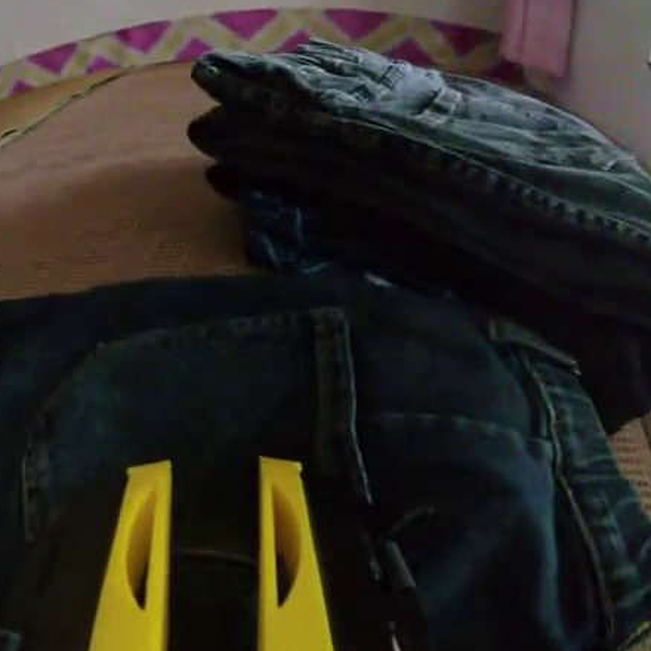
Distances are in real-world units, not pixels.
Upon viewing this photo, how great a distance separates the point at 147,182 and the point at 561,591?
0.590m

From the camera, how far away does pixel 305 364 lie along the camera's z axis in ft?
0.784

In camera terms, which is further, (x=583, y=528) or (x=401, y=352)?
(x=401, y=352)

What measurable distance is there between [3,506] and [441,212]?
0.334 metres

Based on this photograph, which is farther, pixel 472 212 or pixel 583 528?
pixel 472 212

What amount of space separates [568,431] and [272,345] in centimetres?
17.4

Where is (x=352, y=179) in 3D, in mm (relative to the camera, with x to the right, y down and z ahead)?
(23, -108, 318)

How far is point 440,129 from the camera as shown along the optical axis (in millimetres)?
293

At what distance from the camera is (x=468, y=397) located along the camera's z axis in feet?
0.723

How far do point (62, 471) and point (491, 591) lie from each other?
0.724 feet

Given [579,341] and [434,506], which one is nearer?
[434,506]

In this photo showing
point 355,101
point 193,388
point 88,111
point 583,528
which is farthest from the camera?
point 88,111

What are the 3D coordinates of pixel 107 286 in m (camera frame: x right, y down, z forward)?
(-0.180, -0.042, 0.329)

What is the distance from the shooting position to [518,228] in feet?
0.895

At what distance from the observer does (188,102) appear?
0.897 meters

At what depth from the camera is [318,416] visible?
0.698ft

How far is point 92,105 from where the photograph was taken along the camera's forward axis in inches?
39.67

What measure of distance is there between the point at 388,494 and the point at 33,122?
1318mm

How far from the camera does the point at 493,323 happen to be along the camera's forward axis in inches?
10.64

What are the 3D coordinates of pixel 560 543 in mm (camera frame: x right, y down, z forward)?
(112, 87, 162)

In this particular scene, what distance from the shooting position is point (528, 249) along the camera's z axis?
10.81 inches

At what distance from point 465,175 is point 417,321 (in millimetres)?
102

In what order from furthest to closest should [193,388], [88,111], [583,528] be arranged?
[88,111] > [193,388] > [583,528]
